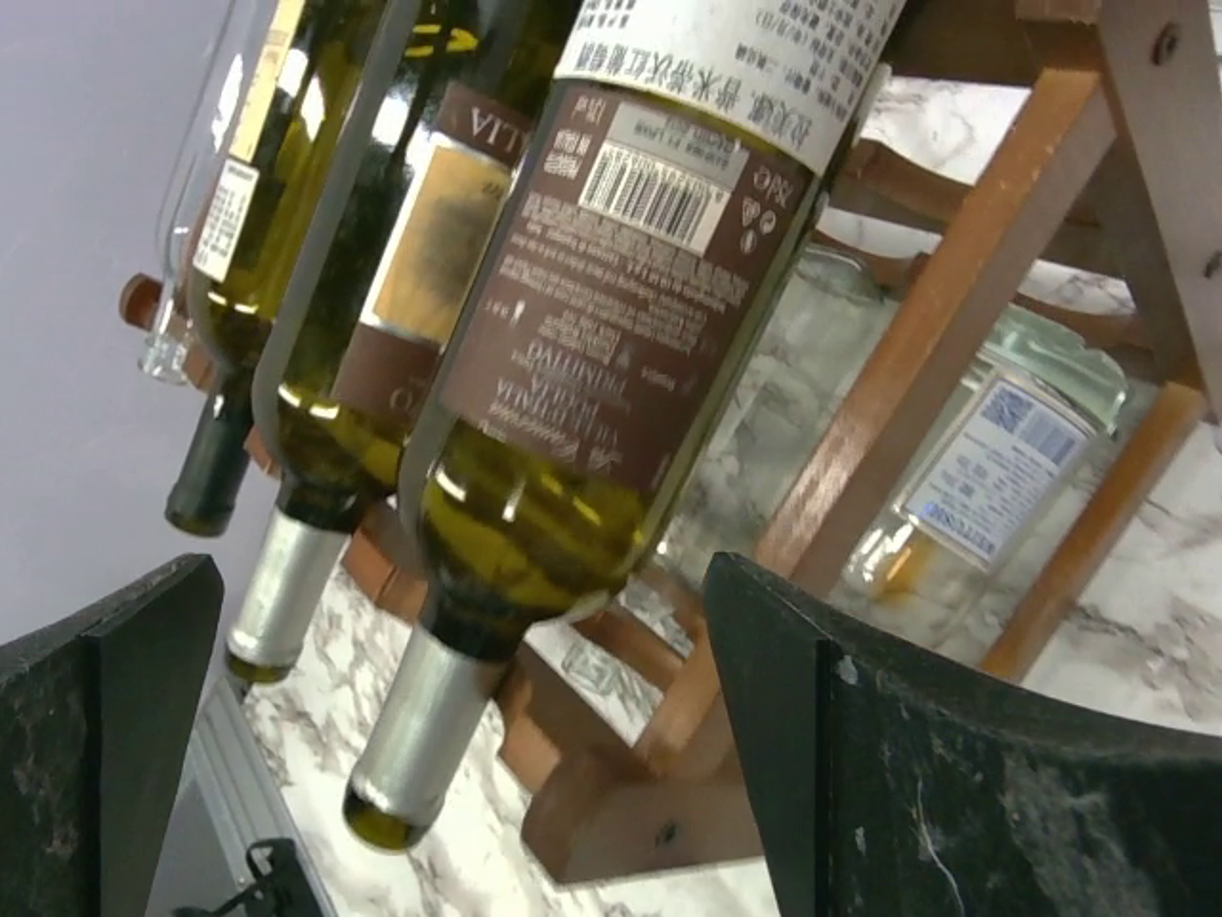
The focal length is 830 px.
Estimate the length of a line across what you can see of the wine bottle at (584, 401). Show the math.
True span ≈ 6.3 cm
Edge pixels: (449, 347), (697, 447)
Span in the image = sqrt((697 - 449)^2 + (447 - 347)^2) = 267 px
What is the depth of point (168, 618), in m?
0.125
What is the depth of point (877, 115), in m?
0.473
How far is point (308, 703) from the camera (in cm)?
70.6
